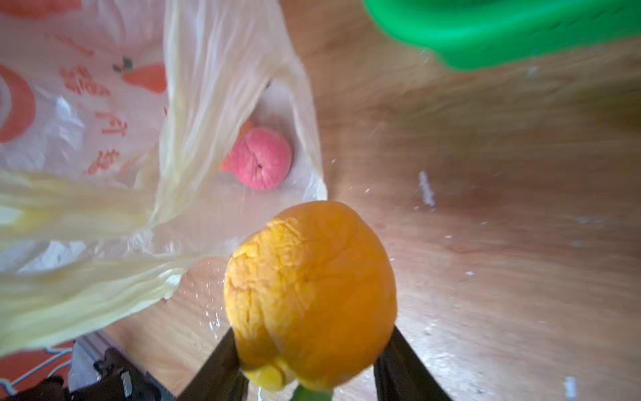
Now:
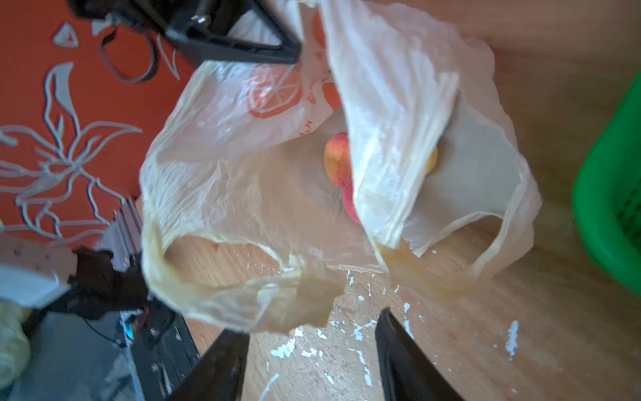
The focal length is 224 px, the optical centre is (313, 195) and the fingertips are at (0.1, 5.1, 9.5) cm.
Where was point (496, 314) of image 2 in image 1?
[404, 177]
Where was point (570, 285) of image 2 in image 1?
[447, 105]
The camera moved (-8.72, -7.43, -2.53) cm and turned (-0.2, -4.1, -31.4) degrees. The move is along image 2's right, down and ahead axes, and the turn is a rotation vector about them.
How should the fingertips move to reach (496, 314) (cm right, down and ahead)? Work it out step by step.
Match in image 1: (404, 177)
Lens distortion: small, but non-square pixels can throw off triangulation
Estimated depth ≈ 21.6 cm
Right of the camera ≈ 17.7 cm
Down from the camera ≈ 10.7 cm
Offset = (right, down, depth) − fingertips = (17.7, 10.7, 21.6) − (0.1, 5.1, 9.5) = (17.6, 5.6, 12.1) cm
Between the fingers? no
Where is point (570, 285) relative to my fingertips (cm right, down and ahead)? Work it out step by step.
Match in image 1: (447, 105)
Lens distortion: small, but non-square pixels can throw off triangulation
Estimated depth ≈ 20.2 cm
Right of the camera ≈ 23.2 cm
Down from the camera ≈ 7.5 cm
Offset = (right, down, depth) − fingertips = (23.2, 7.5, 20.2) − (0.1, 5.1, 9.5) = (23.1, 2.4, 10.7) cm
Between the fingers? no
